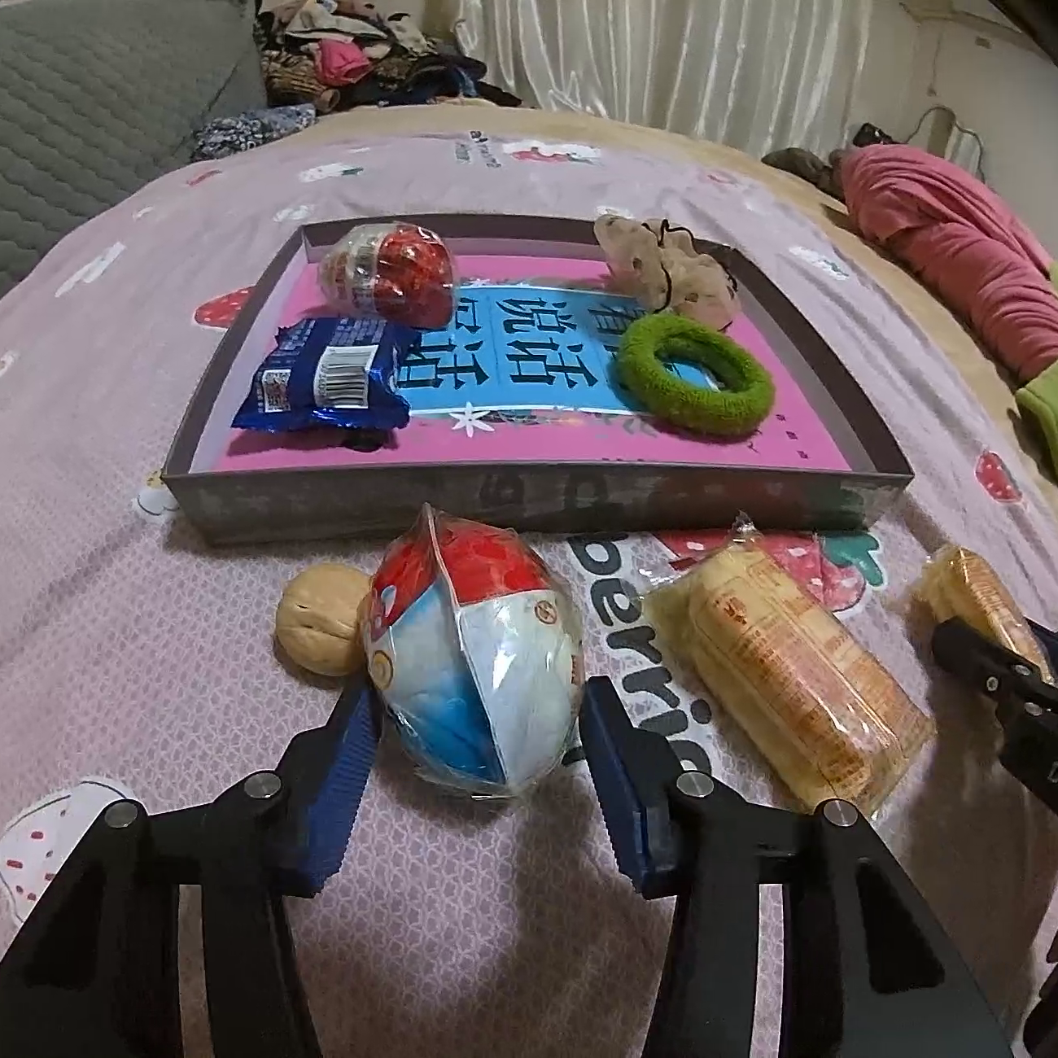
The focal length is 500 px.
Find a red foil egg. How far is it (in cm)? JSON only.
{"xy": [391, 272], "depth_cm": 20.8}
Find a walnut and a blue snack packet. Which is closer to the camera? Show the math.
Walnut: at (318, 622), depth ≈ 13.2 cm
Blue snack packet: at (325, 386), depth ≈ 17.8 cm
Compare the depths: 13.2 < 17.8
Answer: walnut
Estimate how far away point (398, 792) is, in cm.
12.1
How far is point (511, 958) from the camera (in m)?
0.094
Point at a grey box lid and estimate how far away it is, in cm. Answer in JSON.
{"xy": [534, 496], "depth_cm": 16.2}
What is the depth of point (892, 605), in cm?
15.8
